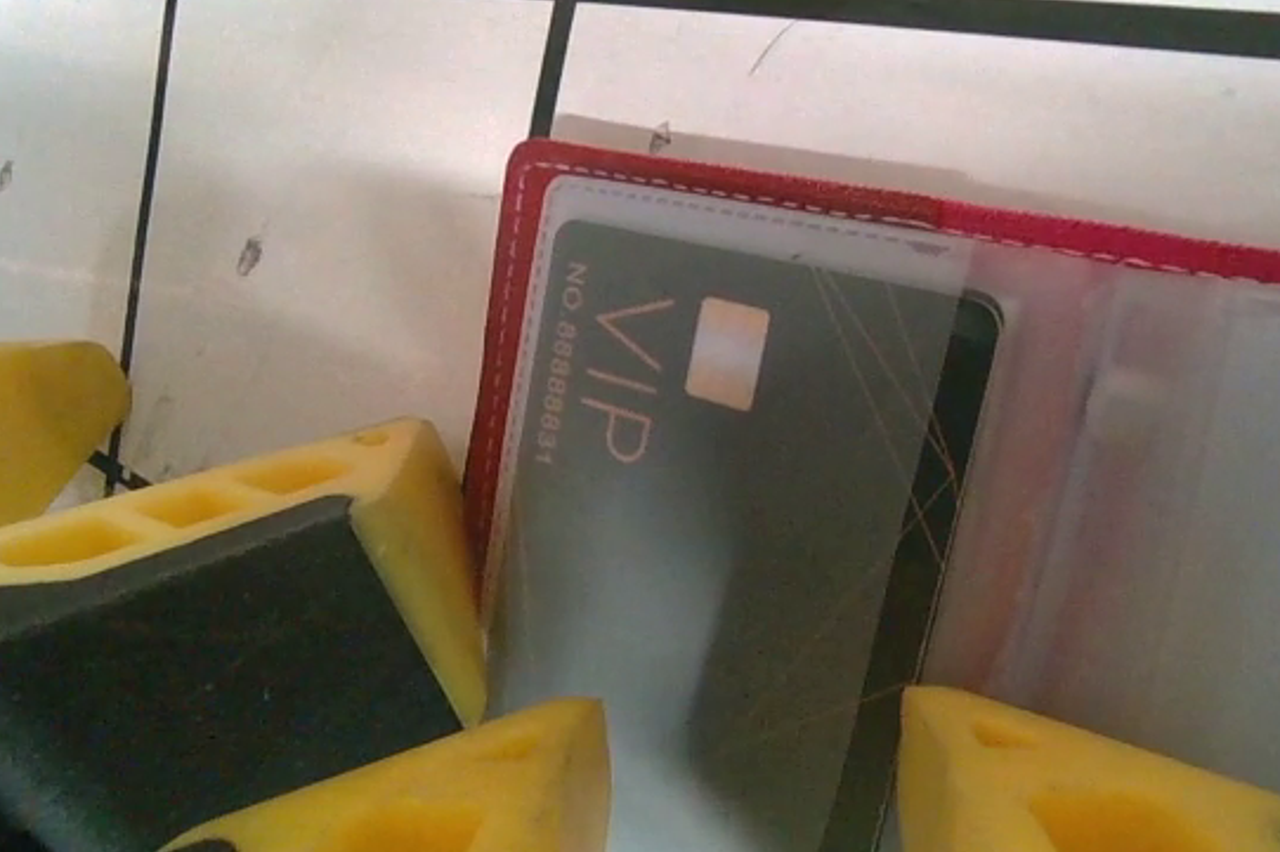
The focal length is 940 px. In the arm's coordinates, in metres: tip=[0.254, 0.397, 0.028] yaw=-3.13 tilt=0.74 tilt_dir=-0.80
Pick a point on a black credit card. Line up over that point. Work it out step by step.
Black credit card: at (730, 508)
Going straight down, the gripper lands at: (794, 719)
Gap right in the image ≈ -0.007 m
Gap up in the image ≈ 0.023 m
Image right, in the arm's axes = (cos(yaw), sin(yaw)) = (cos(-3.13), sin(-3.13)) = (-1.000, -0.012)
Image up, in the arm's axes = (-sin(yaw), cos(yaw)) = (0.012, -1.000)
Move = gap right * image right + gap up * image up = -0.007 * (-1.000, -0.012) + 0.023 * (0.012, -1.000) = (0.007, -0.023) m
Goal = tip + move = (0.254, 0.397) + (0.007, -0.023) = (0.261, 0.374) m
Length of the move = sqrt(0.007^2 + (-0.023)^2) = 0.024 m
Lined up to begin with (within 0.02 m)? 0.024 >= 0.02, so no
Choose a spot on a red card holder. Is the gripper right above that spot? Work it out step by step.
Red card holder: at (1200, 260)
Going straight down, the gripper lands at: (794, 719)
Gap right in the image ≈ 0.041 m
Gap up in the image ≈ 0.046 m
Image right, in the arm's axes = (cos(yaw), sin(yaw)) = (cos(-3.13), sin(-3.13)) = (-1.000, -0.012)
Image up, in the arm's axes = (-sin(yaw), cos(yaw)) = (0.012, -1.000)
Move = gap right * image right + gap up * image up = 0.041 * (-1.000, -0.012) + 0.046 * (0.012, -1.000) = (-0.040, -0.046) m
Goal = tip + move = (0.254, 0.397) + (-0.040, -0.046) = (0.214, 0.351) m
Length of the move = sqrt((-0.040)^2 + (-0.046)^2) = 0.061 m
Lined up (within 0.02 m)? 0.061 >= 0.02, so no
